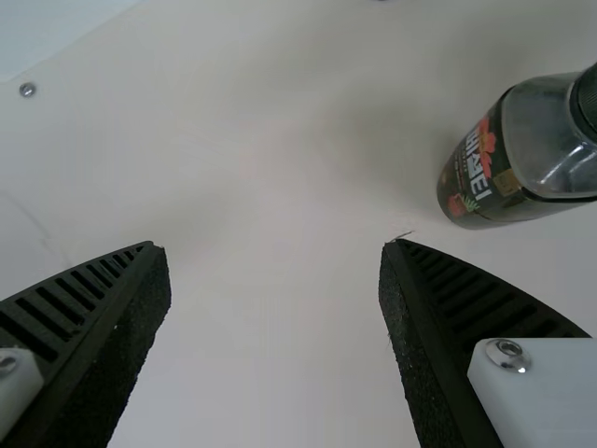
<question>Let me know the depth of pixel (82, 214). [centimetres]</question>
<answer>30.9 centimetres</answer>
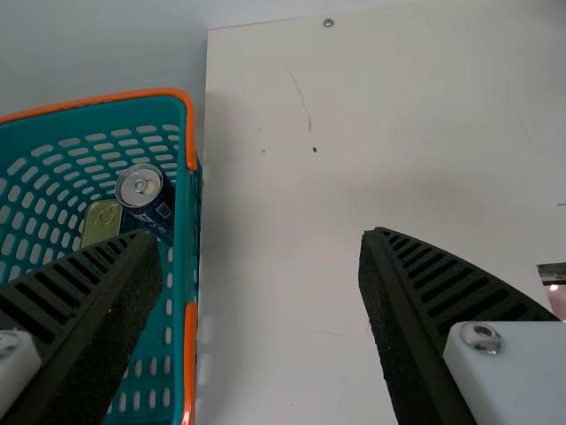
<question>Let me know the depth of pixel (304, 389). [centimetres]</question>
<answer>28.9 centimetres</answer>
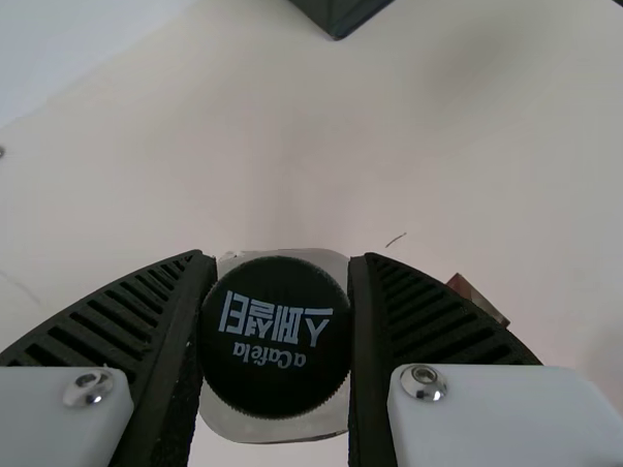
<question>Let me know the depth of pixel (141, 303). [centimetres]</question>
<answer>9.6 centimetres</answer>
